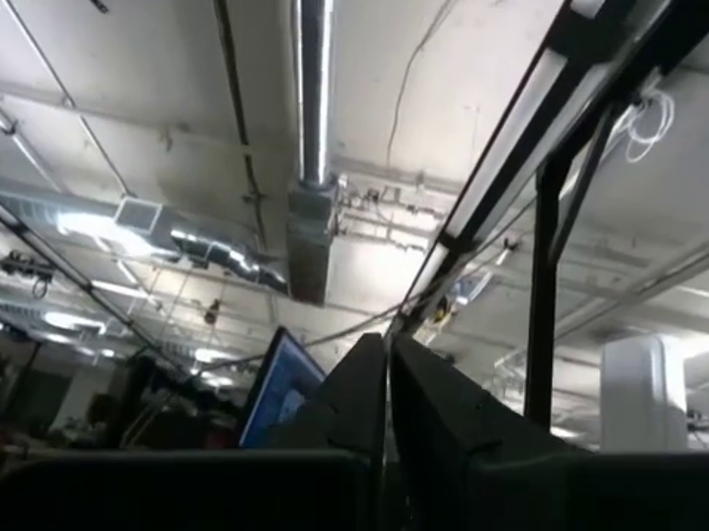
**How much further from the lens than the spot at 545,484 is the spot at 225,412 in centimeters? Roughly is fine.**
Taking the spot at 545,484 as the reference, the spot at 225,412 is farther away by 141 centimetres.

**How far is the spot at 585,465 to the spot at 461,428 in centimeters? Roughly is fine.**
Between the spot at 585,465 and the spot at 461,428, the distance is 3 centimetres.

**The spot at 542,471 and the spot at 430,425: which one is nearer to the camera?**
Checking the spot at 542,471 against the spot at 430,425, the one with less depth is the spot at 542,471.

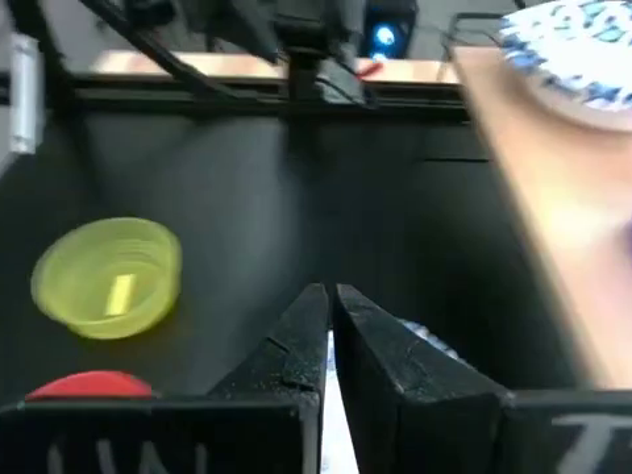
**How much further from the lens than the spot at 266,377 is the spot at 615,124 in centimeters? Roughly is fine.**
Taking the spot at 266,377 as the reference, the spot at 615,124 is farther away by 28 centimetres.

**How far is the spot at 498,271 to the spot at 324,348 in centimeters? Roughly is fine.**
Between the spot at 498,271 and the spot at 324,348, the distance is 42 centimetres.

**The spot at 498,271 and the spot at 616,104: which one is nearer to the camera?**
Checking the spot at 498,271 against the spot at 616,104, the one with less depth is the spot at 616,104.

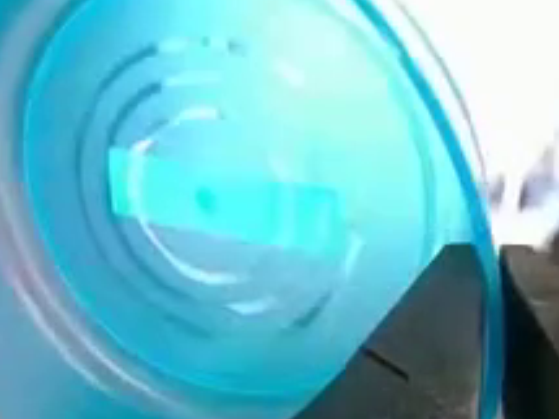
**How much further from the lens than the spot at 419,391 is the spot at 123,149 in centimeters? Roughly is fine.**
Taking the spot at 419,391 as the reference, the spot at 123,149 is farther away by 9 centimetres.

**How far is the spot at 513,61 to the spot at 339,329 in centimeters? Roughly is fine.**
Between the spot at 513,61 and the spot at 339,329, the distance is 18 centimetres.

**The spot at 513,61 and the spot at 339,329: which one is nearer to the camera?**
Checking the spot at 513,61 against the spot at 339,329, the one with less depth is the spot at 339,329.

